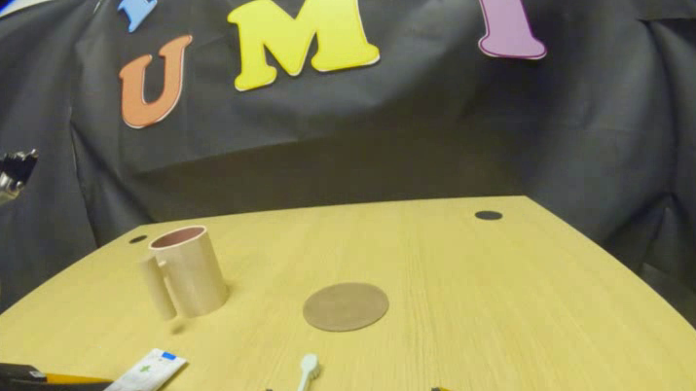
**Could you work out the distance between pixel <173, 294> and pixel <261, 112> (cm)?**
54.6 cm.

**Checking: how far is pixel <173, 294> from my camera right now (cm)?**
31.2 cm.

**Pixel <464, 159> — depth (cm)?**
65.2 cm.

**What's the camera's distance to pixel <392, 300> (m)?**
0.314 m.

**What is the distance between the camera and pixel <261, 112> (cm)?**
72.1 cm.

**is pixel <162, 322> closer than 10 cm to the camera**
No.

